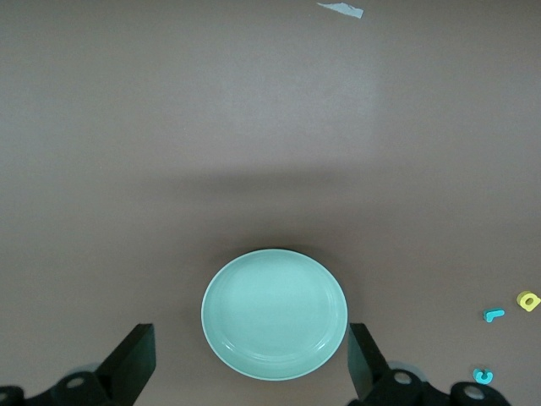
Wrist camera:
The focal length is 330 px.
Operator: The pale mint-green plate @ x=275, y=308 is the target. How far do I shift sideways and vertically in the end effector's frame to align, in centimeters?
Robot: right 1.3 centimetres, then down 10.7 centimetres
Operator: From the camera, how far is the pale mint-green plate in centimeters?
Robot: 46.2 centimetres
